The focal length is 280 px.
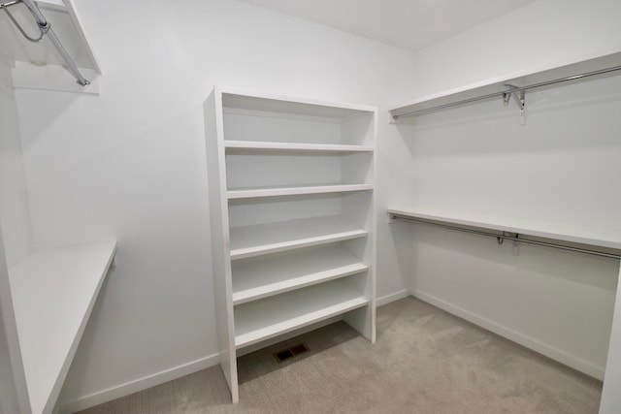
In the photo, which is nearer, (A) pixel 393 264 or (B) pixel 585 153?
(B) pixel 585 153

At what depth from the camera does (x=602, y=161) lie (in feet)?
5.51

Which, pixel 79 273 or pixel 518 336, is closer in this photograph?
pixel 79 273

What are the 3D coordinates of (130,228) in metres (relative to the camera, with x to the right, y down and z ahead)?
(-1.08, 0.13, 1.65)

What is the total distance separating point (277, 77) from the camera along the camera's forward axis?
2.02 m

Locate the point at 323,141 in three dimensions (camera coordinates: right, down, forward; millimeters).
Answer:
(108, -544, 2279)

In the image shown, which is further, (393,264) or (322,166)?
(393,264)

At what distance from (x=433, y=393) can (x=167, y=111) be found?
2.36 m

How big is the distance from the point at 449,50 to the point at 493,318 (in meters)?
2.33

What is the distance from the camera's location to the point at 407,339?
7.25 feet

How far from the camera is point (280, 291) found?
1.73 meters

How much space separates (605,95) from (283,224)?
2167 millimetres

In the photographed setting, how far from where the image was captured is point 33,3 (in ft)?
2.65

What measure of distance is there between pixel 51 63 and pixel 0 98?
1.01 ft

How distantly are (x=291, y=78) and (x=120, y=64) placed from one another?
1074mm

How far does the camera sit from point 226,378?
180cm

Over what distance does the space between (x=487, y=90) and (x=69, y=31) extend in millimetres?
2419

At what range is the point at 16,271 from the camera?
44.6 inches

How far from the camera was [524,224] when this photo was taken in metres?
1.83

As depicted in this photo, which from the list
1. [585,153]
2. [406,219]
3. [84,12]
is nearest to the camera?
[84,12]

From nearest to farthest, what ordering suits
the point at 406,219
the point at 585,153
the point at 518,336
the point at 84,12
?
1. the point at 84,12
2. the point at 585,153
3. the point at 518,336
4. the point at 406,219

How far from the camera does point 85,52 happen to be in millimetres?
1261

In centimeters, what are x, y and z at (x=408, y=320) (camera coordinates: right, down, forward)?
(89, 102, 249)
